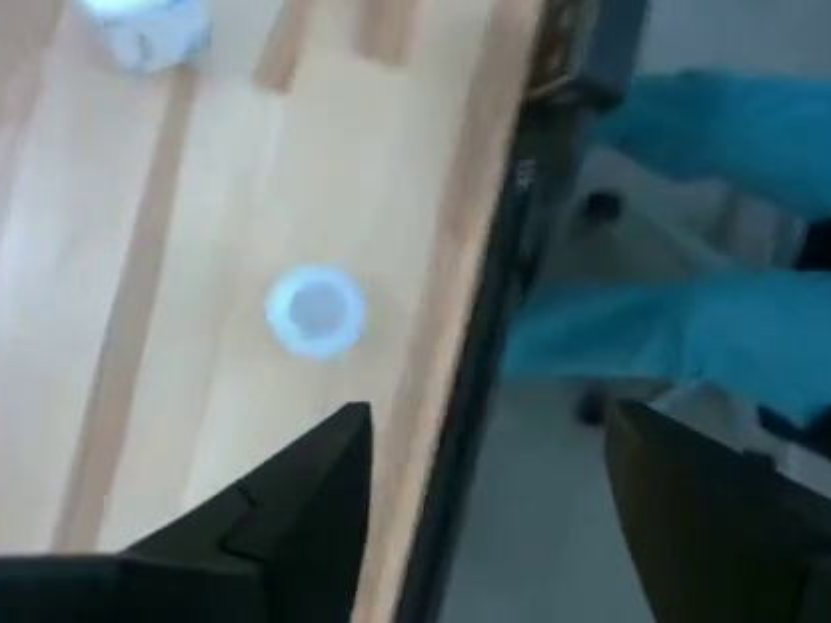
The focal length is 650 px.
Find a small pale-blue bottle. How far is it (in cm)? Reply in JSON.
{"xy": [316, 312], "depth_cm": 27.1}
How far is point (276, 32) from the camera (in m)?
0.26
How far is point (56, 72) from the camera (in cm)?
24.4
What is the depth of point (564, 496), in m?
1.12
